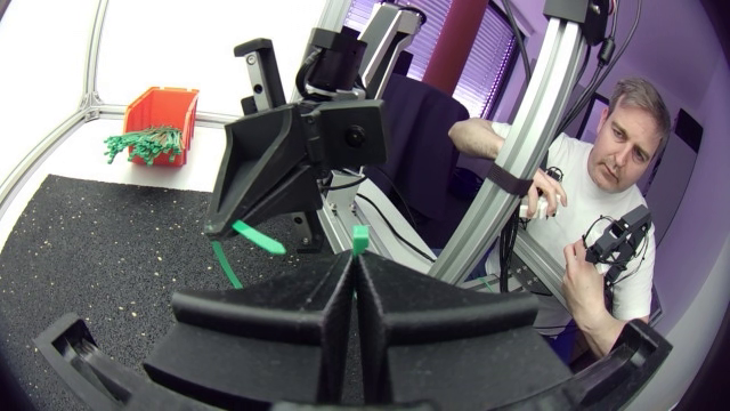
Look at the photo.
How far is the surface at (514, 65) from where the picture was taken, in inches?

117.0 in.

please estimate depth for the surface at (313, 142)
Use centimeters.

18.8 cm.

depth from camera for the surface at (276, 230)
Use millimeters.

398 mm.

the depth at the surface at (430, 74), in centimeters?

218.6 cm.

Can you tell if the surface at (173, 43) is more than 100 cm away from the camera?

Nope.

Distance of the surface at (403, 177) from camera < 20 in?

Nope.

